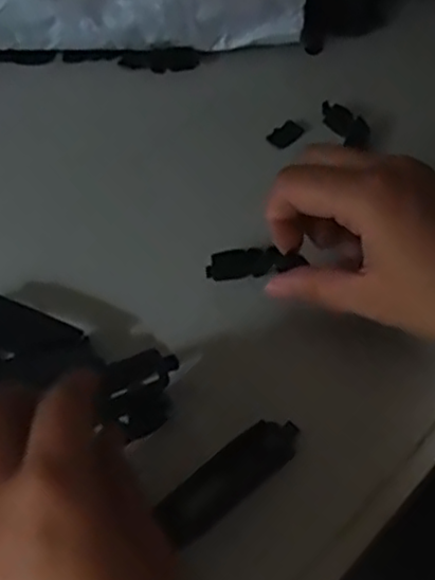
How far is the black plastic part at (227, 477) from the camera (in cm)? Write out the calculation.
Opposite edges: (165, 532), (292, 423)
Physical size ≈ 7.0 cm
Size in pixels = √((292 − 165)² + (532 − 423)²) = 167 px
Focal length ≈ 730 px
Distance from the camera = focal length × physical size / size in pixels = 730 × 7.0 / 167 = 30.6 cm
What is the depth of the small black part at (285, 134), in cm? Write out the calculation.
Opposite edges: (272, 145), (298, 123)
Physical size ≈ 2.0 cm
Size in pixels = √((298 − 272)² + (145 − 123)²) = 34 px
Distance from the camera = focal length × physical size / size in pixels = 730 × 2.0 / 34 = 42.9 cm
